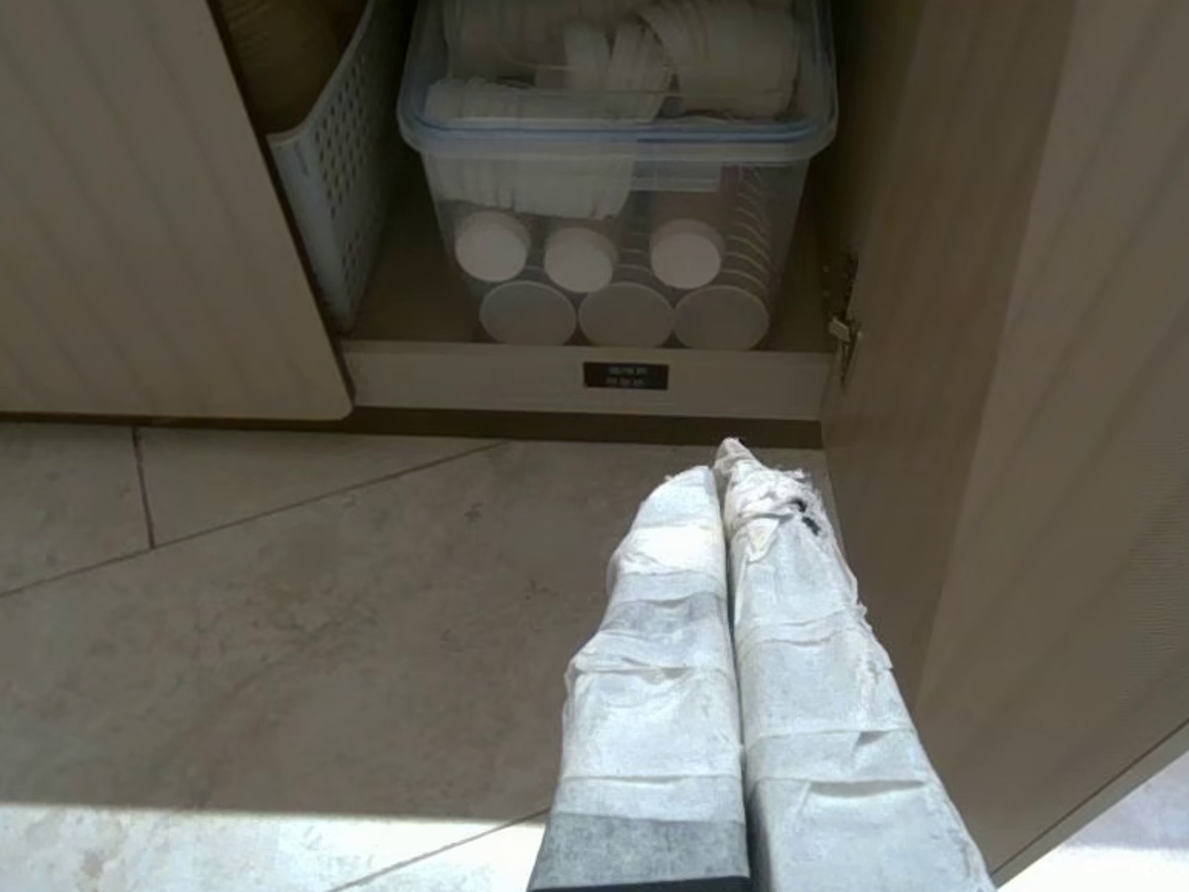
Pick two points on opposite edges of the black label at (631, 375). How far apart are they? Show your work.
Actual size ≈ 6.9 cm
Endpoints: (584, 374), (668, 377)
Size in pixels = √((668 − 584)² + (377 − 374)²) = 84 px
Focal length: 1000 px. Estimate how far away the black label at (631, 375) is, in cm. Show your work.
Distance = focal length × actual size ÷ size in pixels = 1000 × 6.9 ÷ 84 = 82.1 cm
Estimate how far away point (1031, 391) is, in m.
0.447
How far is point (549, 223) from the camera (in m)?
0.745
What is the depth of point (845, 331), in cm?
74.5
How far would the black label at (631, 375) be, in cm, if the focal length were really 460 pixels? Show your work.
Distance = focal length × actual size ÷ size in pixels = 460 × 6.9 ÷ 84 = 37.8 cm
